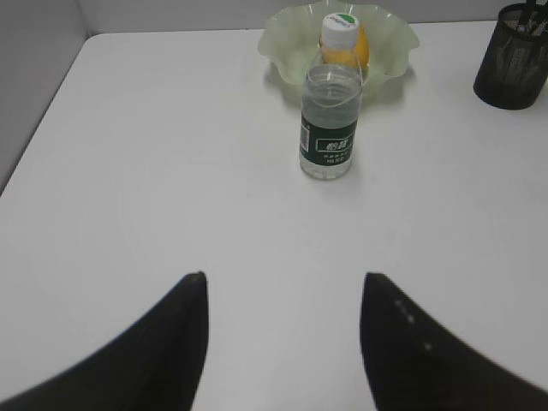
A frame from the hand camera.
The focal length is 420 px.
Q: depth of the point at 341,218
Roughly is fine. Write numbers in words.
A: forty-three centimetres
Q: Camera-wise, the point at 522,289 or the point at 396,116, which is closer?
A: the point at 522,289
Q: I wonder if the point at 492,40 is further away from the camera than the point at 109,330.
A: yes
Q: Looking at this photo, would you say the point at 333,32 is nearer to the camera than the point at 208,29?
A: yes
